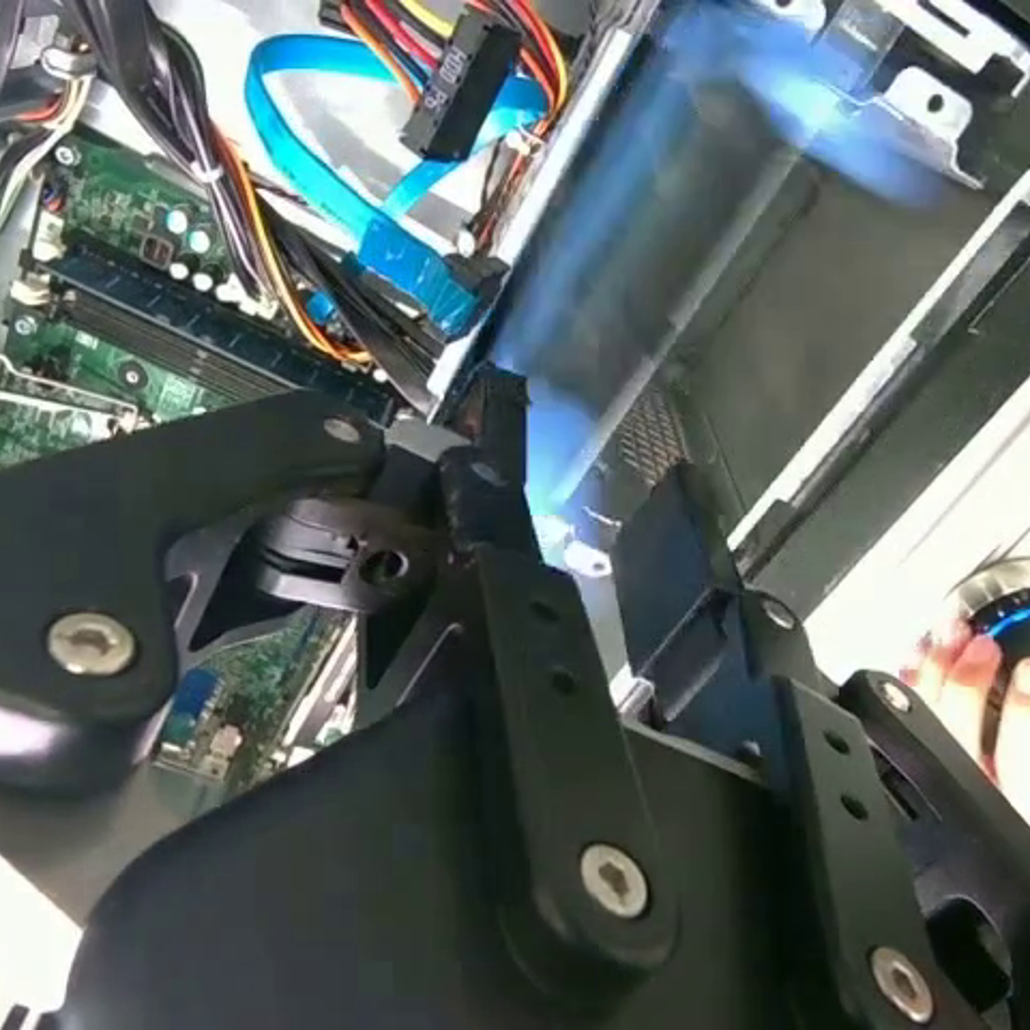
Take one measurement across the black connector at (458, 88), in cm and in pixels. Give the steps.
Physical span: about 1.1 cm
Edge pixels: (431, 74), (492, 105)
Apparent span = sqrt((492 - 431)^2 + (105 - 74)^2) = 68 px
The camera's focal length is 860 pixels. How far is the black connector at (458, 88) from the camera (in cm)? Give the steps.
Depth = focal length * physical span / apparent span = 860 * 1.1 / 68 = 13.9 cm
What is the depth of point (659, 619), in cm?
12.8
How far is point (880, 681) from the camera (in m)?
0.117
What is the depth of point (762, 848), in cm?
8.1
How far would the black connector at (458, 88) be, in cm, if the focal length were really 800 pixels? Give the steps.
Depth = focal length * physical span / apparent span = 800 * 1.1 / 68 = 12.9 cm
